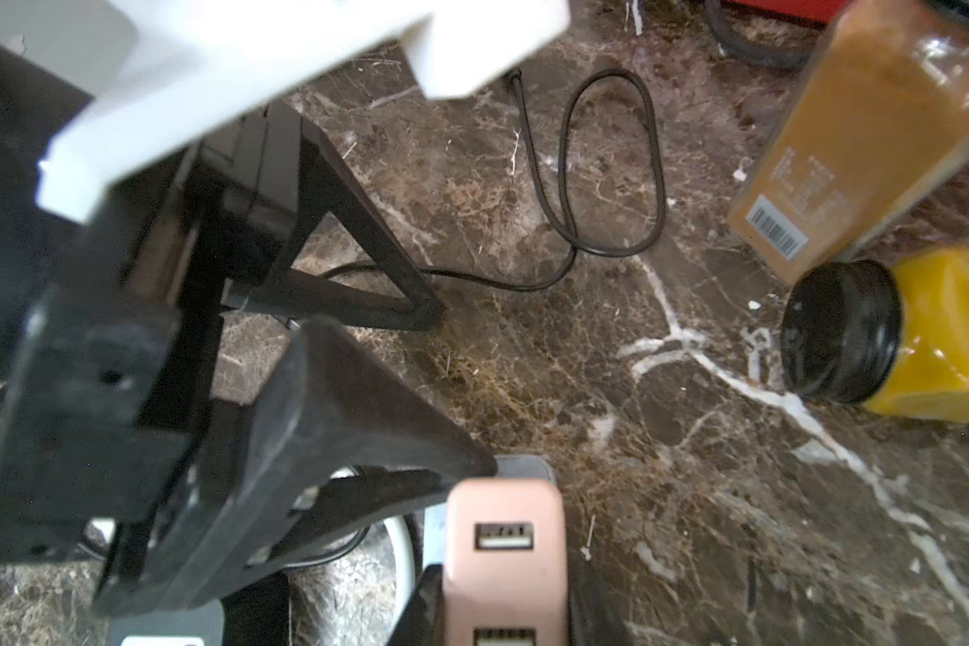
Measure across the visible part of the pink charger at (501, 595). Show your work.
True size ≈ 2.4 cm
Edge pixels: (443, 595), (567, 595)
Size in pixels = 567 - 443 = 124 px
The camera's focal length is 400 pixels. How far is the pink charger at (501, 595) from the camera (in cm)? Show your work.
Distance = focal length * true size / size in pixels = 400 * 2.4 / 124 = 7.7 cm
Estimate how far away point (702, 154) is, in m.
0.18
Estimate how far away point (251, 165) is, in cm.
9.0
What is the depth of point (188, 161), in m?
0.08
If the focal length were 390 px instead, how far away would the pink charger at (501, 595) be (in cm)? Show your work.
Distance = focal length * true size / size in pixels = 390 * 2.4 / 124 = 7.5 cm
